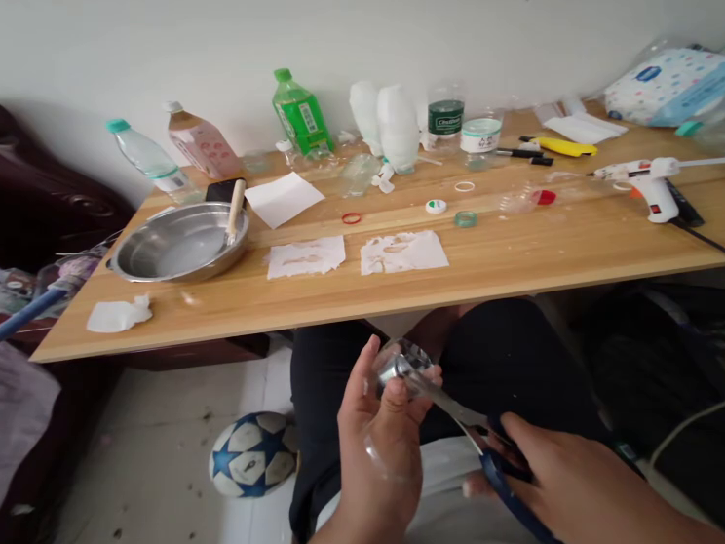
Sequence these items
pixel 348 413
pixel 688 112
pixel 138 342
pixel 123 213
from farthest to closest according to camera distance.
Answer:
pixel 123 213, pixel 688 112, pixel 138 342, pixel 348 413

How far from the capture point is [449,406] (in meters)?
0.275

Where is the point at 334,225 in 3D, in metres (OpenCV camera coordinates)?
(-0.046, -0.103, 0.492)

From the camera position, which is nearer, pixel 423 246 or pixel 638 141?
pixel 423 246

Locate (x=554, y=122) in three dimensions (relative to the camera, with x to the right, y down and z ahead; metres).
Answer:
(0.378, -0.389, 0.560)

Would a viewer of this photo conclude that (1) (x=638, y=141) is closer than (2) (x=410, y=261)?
No

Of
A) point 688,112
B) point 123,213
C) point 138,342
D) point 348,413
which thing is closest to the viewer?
point 348,413

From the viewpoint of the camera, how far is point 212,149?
1.852 ft

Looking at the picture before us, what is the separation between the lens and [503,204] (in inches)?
17.67

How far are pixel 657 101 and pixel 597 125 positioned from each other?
91 millimetres

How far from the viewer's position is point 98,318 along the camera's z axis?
1.340ft

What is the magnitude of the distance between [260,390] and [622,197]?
1142mm

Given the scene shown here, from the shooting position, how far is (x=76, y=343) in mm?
415

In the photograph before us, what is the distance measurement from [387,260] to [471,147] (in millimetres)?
292

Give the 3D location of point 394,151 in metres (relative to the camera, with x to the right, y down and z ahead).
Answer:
(0.054, -0.275, 0.498)

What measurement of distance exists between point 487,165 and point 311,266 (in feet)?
1.305

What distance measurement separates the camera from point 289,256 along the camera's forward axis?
46.5cm

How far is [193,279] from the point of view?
0.432m

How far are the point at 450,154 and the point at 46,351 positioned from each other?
2.435ft

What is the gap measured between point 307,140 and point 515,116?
0.460 m

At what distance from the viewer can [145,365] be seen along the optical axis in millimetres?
1086

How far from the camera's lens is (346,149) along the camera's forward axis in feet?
2.094

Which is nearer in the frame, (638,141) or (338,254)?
(338,254)
